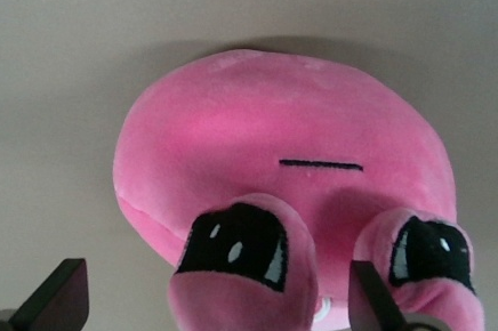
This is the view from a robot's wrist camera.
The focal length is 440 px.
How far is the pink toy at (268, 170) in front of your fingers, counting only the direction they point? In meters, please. 0.025 m
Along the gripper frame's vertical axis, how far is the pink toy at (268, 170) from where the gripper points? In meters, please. 0.039 m up
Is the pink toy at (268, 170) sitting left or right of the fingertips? right
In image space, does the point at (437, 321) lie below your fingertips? yes
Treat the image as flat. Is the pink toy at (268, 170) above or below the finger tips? above
